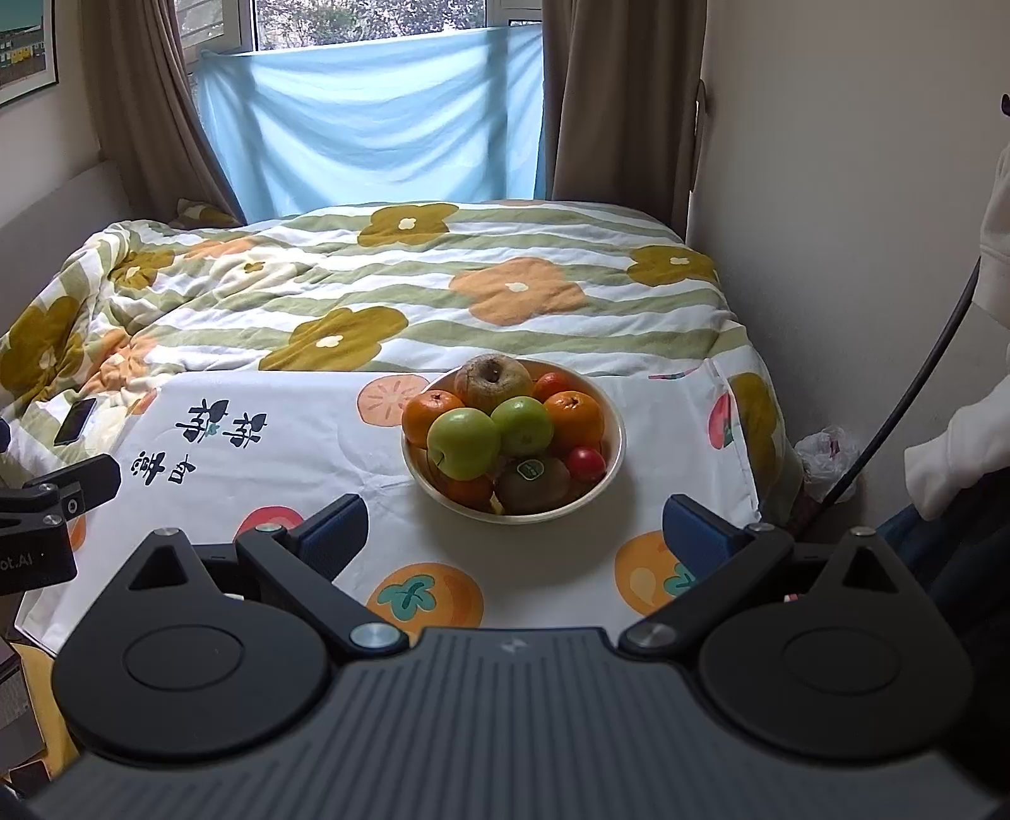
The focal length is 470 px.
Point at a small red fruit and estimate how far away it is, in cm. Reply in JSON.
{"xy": [584, 462], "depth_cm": 38.6}
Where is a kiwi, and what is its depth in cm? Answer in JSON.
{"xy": [531, 485], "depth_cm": 36.6}
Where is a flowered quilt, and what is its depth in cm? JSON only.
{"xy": [401, 289], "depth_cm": 101.0}
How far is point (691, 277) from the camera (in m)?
1.03
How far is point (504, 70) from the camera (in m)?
1.35
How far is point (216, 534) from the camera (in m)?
0.36
